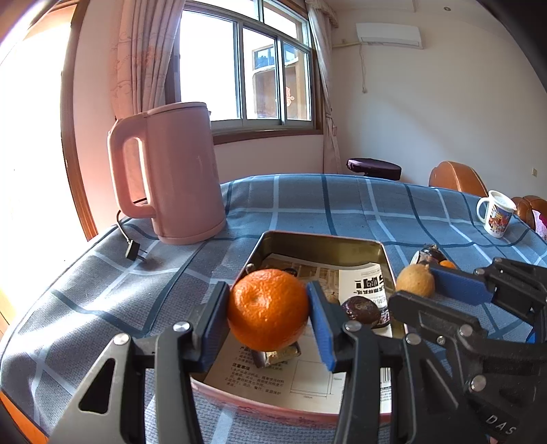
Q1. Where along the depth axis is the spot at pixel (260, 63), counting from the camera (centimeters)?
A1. 131.5 cm

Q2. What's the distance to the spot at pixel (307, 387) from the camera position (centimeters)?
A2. 13.0 cm

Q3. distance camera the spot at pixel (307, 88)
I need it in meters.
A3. 1.871 m

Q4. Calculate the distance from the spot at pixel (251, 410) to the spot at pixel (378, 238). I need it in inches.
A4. 12.4 in

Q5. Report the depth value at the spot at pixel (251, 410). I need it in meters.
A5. 0.094 m

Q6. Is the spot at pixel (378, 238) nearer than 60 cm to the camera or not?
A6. yep

